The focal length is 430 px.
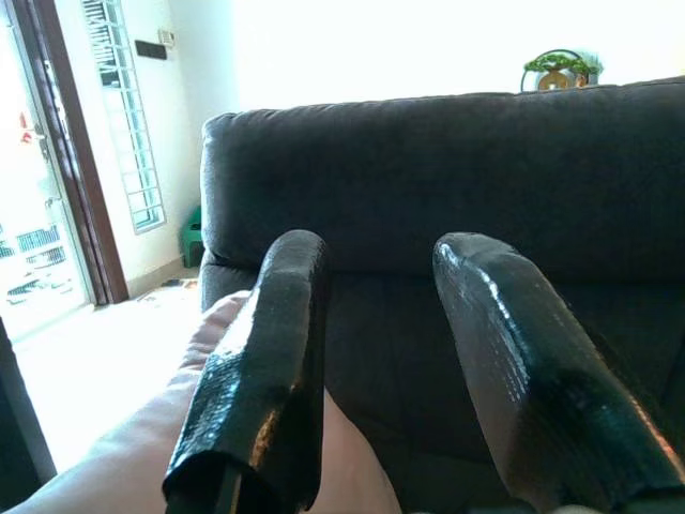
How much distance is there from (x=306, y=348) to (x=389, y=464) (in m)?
0.470

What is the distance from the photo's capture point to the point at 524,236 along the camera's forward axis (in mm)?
429

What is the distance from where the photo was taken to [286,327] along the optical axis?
0.203 ft

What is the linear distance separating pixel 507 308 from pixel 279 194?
0.455 m

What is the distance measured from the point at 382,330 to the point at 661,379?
278 mm

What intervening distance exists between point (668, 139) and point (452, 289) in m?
0.424

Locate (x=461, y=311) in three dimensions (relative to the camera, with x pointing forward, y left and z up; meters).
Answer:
(0.082, -0.023, -0.012)

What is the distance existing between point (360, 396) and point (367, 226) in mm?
189

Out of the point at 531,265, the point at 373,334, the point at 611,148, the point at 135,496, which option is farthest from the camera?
the point at 373,334

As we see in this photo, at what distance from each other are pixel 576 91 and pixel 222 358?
1.613 ft

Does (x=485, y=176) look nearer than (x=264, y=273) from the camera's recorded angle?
No

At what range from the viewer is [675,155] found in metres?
0.390

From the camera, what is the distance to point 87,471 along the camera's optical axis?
0.220 metres

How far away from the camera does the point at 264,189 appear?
0.508 meters

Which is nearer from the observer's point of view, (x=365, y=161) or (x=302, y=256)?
(x=302, y=256)

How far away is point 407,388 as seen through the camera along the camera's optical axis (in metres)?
0.467

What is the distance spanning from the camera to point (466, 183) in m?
0.437

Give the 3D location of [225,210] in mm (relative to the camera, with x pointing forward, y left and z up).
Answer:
(538, 147, 48)

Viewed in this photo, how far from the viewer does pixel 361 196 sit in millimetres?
470

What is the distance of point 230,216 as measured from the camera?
0.534 m

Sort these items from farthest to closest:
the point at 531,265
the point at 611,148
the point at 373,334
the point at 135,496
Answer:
the point at 373,334 > the point at 611,148 > the point at 135,496 > the point at 531,265

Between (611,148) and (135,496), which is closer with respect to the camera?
(135,496)

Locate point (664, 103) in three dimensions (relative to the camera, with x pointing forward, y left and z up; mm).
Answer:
(401, -299, 135)
